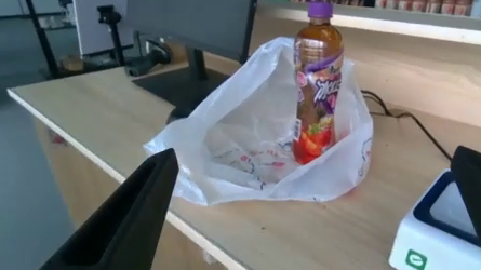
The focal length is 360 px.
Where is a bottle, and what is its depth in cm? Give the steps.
Location: (318, 46)
Edges: (296, 82), (339, 83)
Apparent size = sqrt((339 - 296)**2 + (83 - 82)**2) = 43 px
True size ~ 5.7 cm
Depth = focal length * true size / apparent size = 360 * 5.7 / 43 = 47.7 cm
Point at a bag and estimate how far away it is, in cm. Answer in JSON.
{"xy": [231, 142], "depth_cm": 57.0}
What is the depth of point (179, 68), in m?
0.915
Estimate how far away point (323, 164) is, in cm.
45.9
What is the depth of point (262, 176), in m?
0.490
